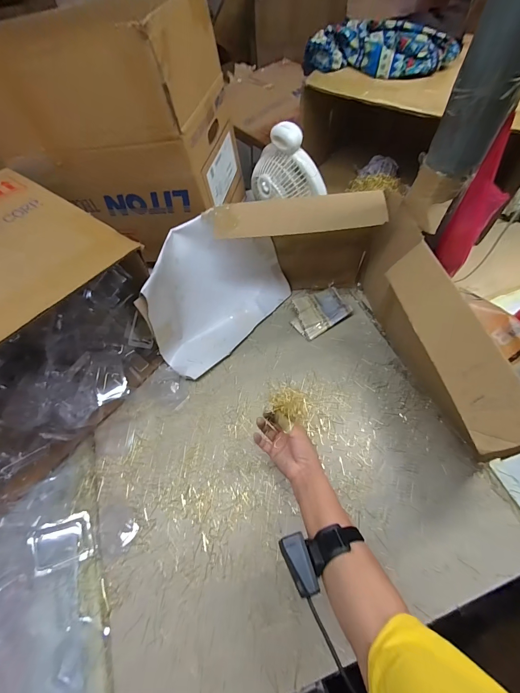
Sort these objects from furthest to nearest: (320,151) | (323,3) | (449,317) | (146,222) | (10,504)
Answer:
(323,3)
(320,151)
(146,222)
(10,504)
(449,317)

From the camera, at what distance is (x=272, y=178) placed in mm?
850

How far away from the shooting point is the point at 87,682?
0.469m

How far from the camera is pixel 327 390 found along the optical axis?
2.305 ft

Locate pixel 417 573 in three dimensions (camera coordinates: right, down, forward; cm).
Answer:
(26.4, 38.2, 51.2)

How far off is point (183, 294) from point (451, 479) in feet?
2.309

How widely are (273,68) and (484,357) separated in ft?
6.230

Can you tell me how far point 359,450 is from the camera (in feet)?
2.074

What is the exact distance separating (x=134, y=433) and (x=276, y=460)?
34.2 cm

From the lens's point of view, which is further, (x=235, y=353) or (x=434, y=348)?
(x=235, y=353)

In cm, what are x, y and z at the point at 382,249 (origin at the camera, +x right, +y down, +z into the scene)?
(30.0, -23.8, 74.6)

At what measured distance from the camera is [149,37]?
0.480m

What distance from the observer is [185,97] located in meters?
0.593

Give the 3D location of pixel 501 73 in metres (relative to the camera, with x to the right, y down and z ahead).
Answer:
(0.316, -0.358, 0.400)

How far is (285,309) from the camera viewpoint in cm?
83.1

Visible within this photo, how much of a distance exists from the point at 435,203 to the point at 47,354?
0.782m

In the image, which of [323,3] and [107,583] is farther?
[323,3]

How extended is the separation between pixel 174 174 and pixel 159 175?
3.5 cm

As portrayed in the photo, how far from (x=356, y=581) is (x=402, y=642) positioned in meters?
0.083

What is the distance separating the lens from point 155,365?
77.1cm

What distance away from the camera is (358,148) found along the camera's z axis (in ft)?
3.613

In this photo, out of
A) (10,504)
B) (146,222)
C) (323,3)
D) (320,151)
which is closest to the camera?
(10,504)

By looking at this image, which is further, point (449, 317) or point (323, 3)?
point (323, 3)
